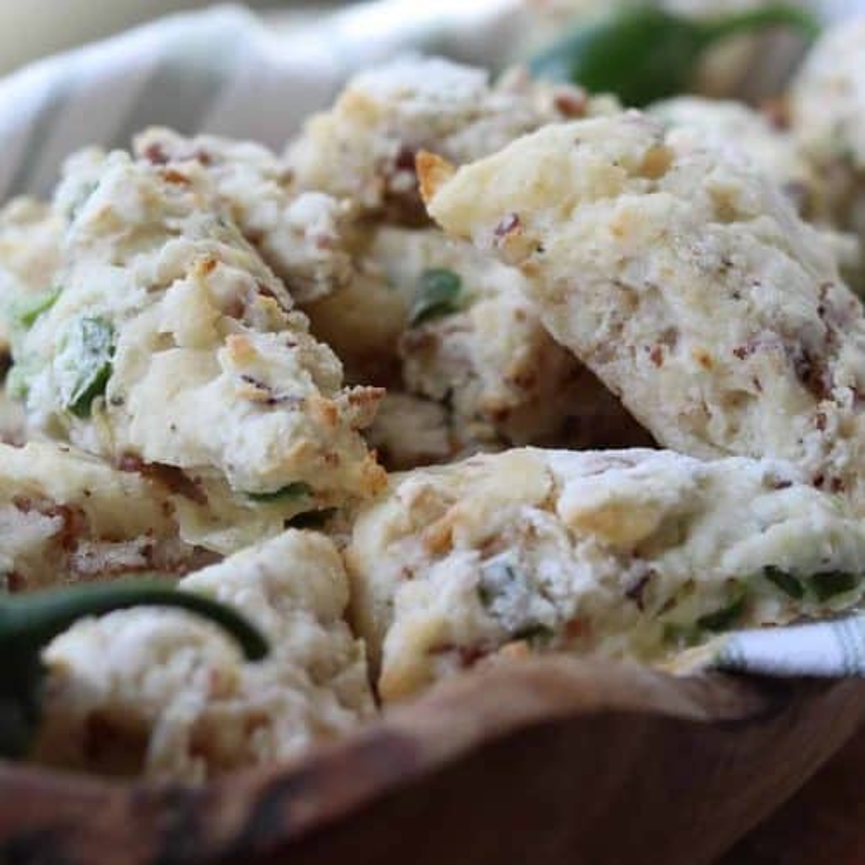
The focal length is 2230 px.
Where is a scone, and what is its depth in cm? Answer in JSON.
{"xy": [187, 350], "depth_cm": 41.4}
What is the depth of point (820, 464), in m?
0.42
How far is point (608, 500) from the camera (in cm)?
38.8
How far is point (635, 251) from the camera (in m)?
0.43
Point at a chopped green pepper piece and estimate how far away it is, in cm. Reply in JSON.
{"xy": [83, 362], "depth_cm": 42.4}
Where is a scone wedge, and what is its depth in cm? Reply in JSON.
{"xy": [205, 677], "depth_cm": 35.1}
